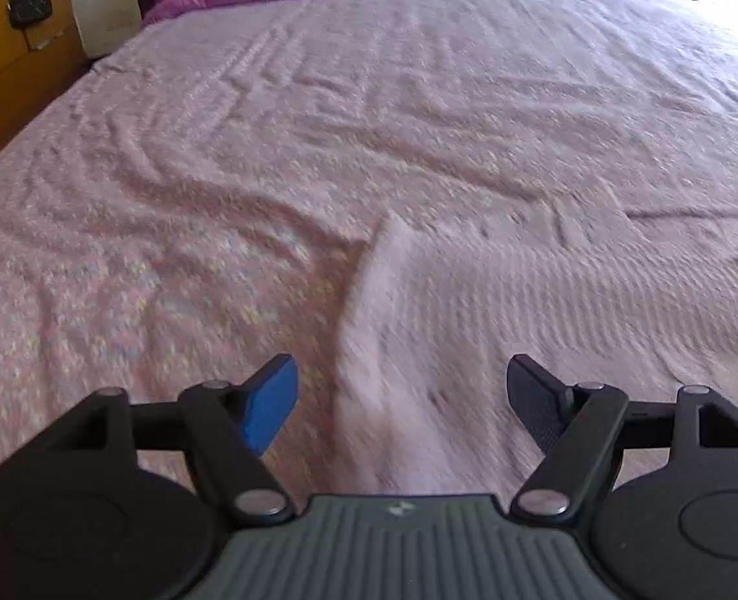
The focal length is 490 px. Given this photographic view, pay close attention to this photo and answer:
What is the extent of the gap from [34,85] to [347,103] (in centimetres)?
220.0

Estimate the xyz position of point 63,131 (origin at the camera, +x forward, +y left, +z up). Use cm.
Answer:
(55.4, 43.8, 22.1)

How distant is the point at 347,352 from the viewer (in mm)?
209

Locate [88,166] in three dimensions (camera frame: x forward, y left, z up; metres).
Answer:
(0.446, 0.307, 0.134)

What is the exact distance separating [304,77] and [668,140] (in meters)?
0.424

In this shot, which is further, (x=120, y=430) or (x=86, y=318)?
(x=86, y=318)

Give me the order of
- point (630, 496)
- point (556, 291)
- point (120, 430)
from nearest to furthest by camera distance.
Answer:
point (630, 496), point (120, 430), point (556, 291)

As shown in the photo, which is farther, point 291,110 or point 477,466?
point 291,110

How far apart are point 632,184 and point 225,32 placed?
81.6 cm

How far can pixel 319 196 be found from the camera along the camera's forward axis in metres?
0.345

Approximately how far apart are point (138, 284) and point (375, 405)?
0.199m

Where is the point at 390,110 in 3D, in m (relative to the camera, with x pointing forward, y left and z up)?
(0.445, -0.019, 0.184)

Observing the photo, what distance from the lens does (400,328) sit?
0.754 ft

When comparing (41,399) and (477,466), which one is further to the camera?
(41,399)

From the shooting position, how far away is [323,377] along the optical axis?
23.5 centimetres

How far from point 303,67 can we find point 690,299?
549mm

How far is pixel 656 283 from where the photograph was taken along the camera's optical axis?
224mm

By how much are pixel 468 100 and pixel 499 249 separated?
9.60 inches

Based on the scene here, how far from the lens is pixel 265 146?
0.422 m

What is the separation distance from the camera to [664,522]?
0.169 feet

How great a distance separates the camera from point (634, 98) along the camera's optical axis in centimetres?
42.0

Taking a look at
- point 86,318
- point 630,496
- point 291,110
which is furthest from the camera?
point 291,110

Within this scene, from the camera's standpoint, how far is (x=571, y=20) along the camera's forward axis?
2.171 ft
